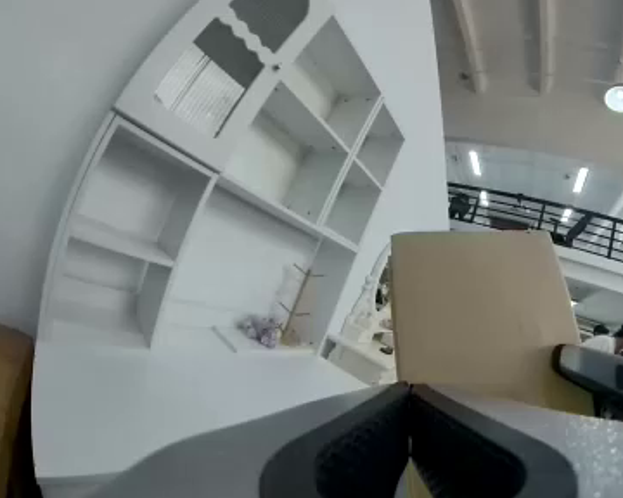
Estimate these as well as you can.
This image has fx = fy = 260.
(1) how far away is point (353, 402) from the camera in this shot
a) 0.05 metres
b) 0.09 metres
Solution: b
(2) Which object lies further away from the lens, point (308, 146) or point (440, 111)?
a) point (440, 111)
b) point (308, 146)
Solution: a
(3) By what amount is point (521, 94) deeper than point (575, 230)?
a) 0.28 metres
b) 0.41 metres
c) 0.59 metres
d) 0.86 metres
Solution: c
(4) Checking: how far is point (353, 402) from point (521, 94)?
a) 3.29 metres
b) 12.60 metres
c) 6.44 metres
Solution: c
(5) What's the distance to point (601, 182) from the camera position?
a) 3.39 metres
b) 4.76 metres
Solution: a
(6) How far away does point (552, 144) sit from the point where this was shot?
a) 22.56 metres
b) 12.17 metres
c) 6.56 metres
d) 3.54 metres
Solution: d
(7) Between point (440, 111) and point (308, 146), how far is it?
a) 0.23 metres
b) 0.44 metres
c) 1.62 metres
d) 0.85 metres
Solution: c
